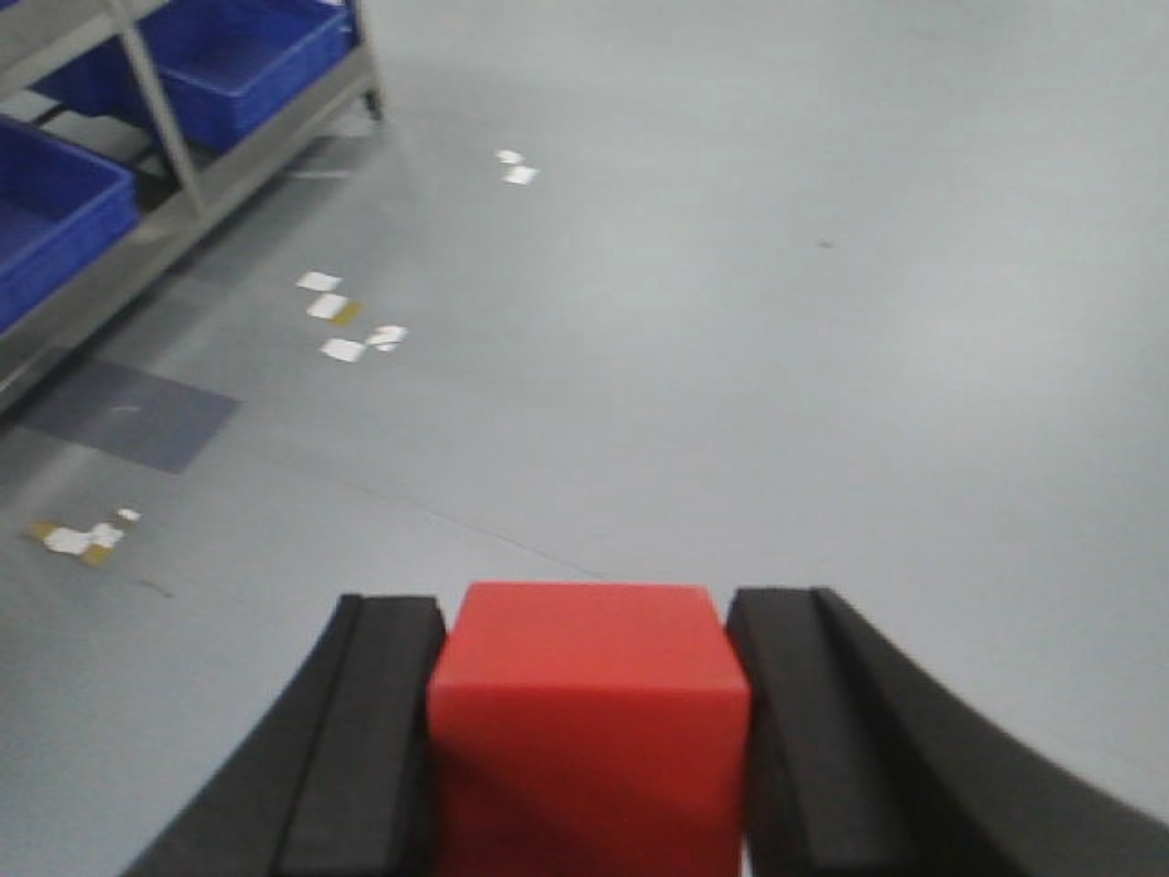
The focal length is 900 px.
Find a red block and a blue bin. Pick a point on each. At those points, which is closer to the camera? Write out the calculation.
Red block: pixel (590, 704), depth ≈ 11.1 cm
Blue bin: pixel (66, 201), depth ≈ 160.9 cm
Compare the depths: 11.1 < 160.9
Closer: red block
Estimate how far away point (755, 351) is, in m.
1.491
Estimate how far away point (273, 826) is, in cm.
8.4
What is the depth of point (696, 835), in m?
0.116
